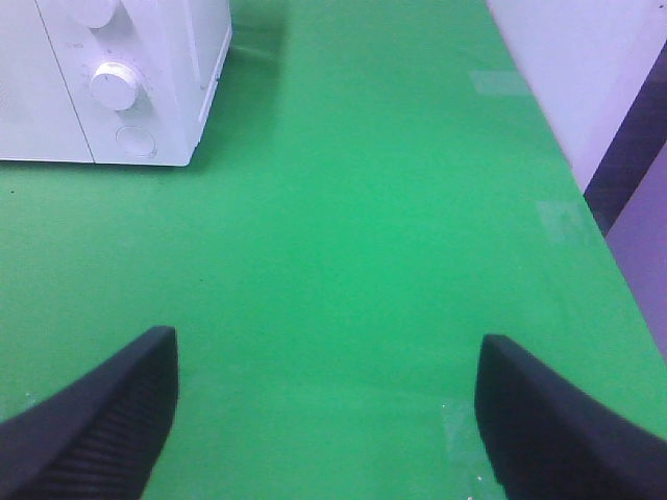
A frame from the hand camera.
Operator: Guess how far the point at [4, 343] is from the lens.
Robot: ~388 millimetres
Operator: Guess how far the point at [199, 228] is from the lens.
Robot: ~472 millimetres
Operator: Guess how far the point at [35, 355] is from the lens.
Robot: ~382 millimetres
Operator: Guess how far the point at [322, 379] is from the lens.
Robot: ~373 millimetres
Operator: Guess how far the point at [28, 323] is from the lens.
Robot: ~400 millimetres
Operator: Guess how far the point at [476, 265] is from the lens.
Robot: ~451 millimetres
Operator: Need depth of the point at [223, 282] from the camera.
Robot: ~430 millimetres
